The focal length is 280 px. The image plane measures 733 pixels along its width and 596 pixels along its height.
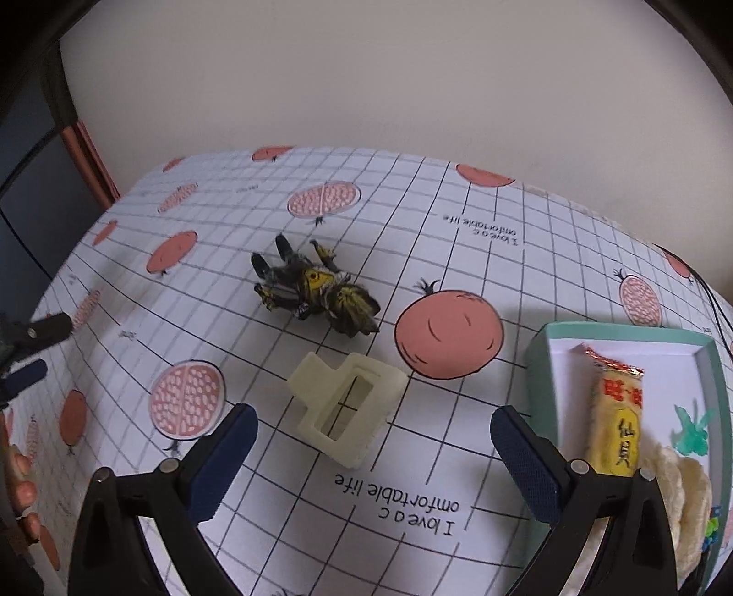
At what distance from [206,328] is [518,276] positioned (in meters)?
0.24

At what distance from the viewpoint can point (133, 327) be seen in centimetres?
19.5

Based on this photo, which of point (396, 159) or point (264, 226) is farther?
point (396, 159)

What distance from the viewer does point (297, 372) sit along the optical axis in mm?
128

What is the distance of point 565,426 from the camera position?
0.419 feet

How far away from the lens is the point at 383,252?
20.9 cm

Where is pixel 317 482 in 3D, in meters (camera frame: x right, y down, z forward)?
(-0.028, 0.083, 0.130)

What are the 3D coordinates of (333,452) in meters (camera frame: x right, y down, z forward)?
(-0.016, 0.055, 0.112)

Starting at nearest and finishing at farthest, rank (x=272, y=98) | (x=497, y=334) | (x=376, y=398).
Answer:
(x=376, y=398), (x=497, y=334), (x=272, y=98)

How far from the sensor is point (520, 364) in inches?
6.10

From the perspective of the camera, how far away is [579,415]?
12.9 cm

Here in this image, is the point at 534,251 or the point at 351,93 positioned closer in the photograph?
the point at 534,251

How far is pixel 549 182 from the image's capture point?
0.25 m

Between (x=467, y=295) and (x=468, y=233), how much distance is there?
6.6 cm

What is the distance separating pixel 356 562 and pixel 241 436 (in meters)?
0.09

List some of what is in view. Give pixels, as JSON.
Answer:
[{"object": "cream plastic clip", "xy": [348, 408]}, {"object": "teal box", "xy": [623, 335]}, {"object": "yellow snack packet", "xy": [614, 422]}]

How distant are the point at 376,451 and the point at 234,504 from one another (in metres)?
0.09

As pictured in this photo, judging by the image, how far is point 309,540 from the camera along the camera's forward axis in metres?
0.11
